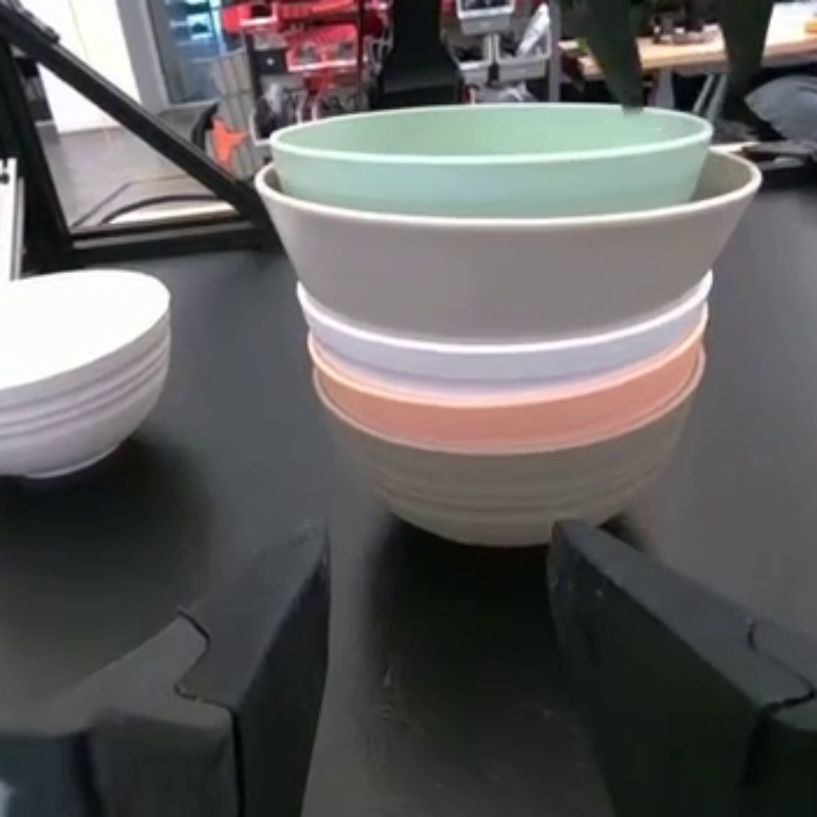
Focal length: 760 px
Prompt: Along the image's horizontal axis, which side of the jaws does the beige bowl seen at (485, 499) fall on?
Response: Right

Prompt: Work out the camera-relative left/right, up/down and forward/back move that takes the beige bowl seen at (485, 499) to the spot where the white bowl seen at (413, 364) is. Round it.
Response: Left by 2 cm, then up by 4 cm, then back by 2 cm

